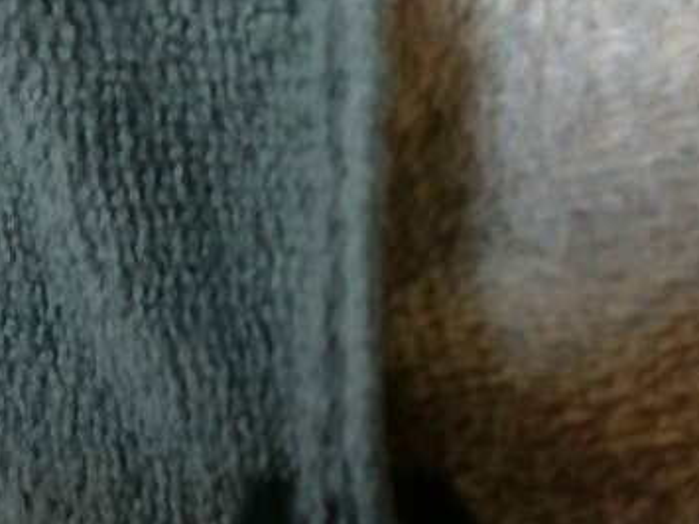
Give me the depth of pixel column 319, row 146. In centimeters, please.
12.2 cm
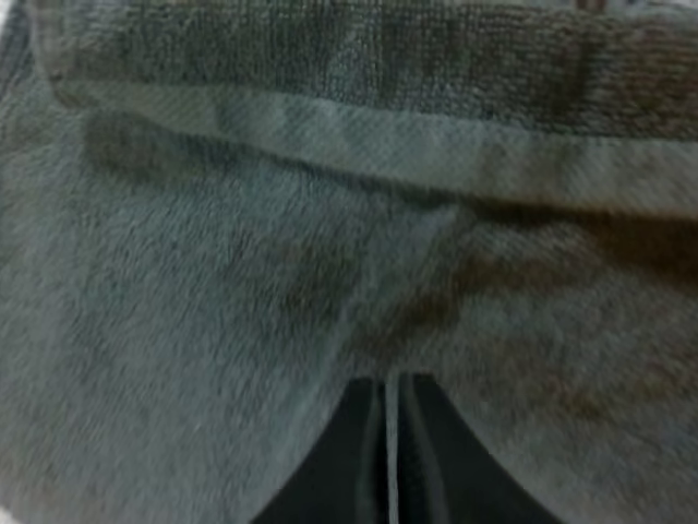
Give me the depth of pixel column 113, row 95. In centimeters, please.
22.0 cm
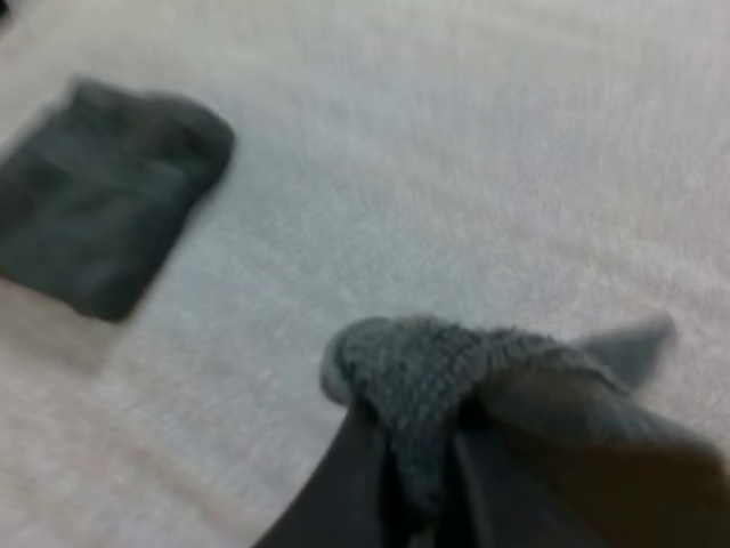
Give me the depth of pixel column 418, row 166. In centimeters, please.
46.6 cm
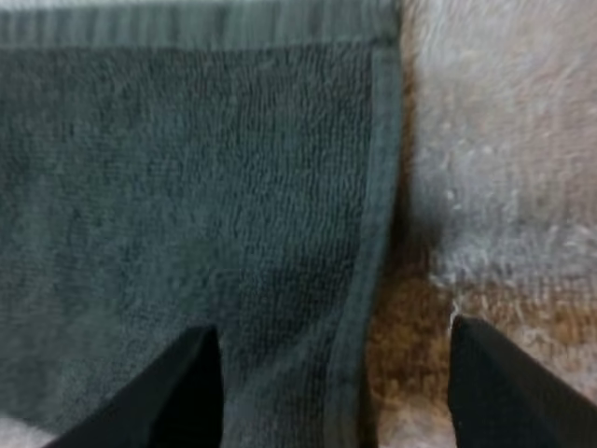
Give me the depth of pixel column 385, row 382. In centimeters, please.
17.5 cm
